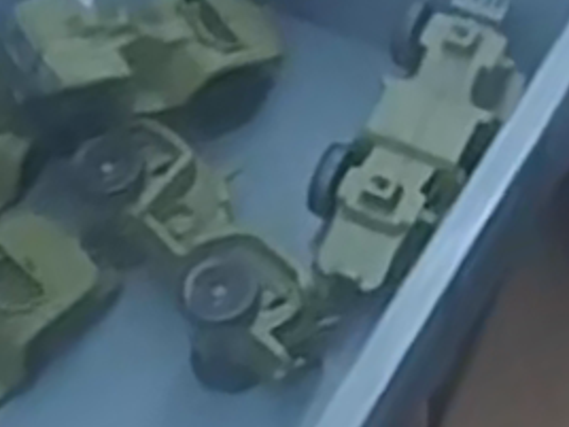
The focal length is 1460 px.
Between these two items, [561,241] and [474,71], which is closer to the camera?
[474,71]

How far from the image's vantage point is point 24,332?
2.747 feet

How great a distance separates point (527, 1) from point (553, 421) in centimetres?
81.1

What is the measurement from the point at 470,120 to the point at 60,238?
0.253 metres

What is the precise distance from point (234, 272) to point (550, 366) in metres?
0.870

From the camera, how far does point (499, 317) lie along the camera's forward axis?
1.563 meters

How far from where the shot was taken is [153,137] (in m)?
0.868

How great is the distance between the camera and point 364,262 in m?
0.846

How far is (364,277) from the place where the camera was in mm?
840

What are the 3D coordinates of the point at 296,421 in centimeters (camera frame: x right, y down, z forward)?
(0.7, 12.1, 84.9)

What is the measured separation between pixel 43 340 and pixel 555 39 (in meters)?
0.352

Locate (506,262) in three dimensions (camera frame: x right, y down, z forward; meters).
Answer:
(0.237, 0.052, 1.548)

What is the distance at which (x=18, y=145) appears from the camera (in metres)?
0.918

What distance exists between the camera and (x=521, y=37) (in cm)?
88.3

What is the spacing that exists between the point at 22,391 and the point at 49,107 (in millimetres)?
167

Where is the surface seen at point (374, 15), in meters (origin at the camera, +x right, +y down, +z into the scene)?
(0.058, -0.128, 0.944)

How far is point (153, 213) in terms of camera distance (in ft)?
2.747

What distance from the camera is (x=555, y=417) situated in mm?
1594

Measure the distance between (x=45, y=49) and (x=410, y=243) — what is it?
24.2 cm
